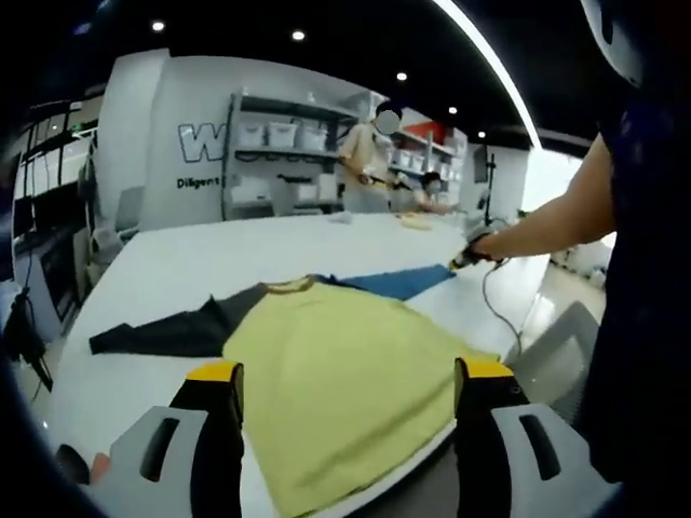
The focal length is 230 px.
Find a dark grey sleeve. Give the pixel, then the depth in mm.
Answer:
(174,332), 271 mm

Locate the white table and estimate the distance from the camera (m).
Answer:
(162, 270), 0.466 m

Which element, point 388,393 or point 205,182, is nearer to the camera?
point 388,393

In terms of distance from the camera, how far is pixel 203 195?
217.0cm

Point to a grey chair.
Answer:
[556, 345]

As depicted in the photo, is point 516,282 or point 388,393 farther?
point 516,282

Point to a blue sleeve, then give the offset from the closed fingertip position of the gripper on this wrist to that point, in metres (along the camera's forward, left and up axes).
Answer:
[394, 283], offset (0.431, -0.111, -0.011)

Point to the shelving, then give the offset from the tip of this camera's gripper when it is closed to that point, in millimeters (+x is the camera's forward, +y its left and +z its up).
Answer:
(271, 162), offset (2449, 983, 1246)

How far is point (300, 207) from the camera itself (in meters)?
2.433

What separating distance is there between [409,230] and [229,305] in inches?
40.25

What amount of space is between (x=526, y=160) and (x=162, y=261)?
6.103m

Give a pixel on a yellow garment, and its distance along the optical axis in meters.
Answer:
(335, 372), 0.276 meters

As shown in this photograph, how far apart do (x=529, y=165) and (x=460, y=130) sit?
1892 millimetres

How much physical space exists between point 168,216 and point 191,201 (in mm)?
328

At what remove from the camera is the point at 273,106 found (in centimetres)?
202.1

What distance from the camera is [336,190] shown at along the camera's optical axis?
2.705 meters

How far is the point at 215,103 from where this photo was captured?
1.841 m

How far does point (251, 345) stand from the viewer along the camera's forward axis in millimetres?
297

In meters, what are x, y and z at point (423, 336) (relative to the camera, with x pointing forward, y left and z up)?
(0.364, -0.125, -0.133)

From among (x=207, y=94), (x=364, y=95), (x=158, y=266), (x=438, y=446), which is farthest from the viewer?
(x=364, y=95)

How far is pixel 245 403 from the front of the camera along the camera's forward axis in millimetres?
207

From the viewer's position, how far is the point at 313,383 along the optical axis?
0.835ft

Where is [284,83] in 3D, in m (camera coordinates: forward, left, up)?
(2.235, 0.849, 2.247)
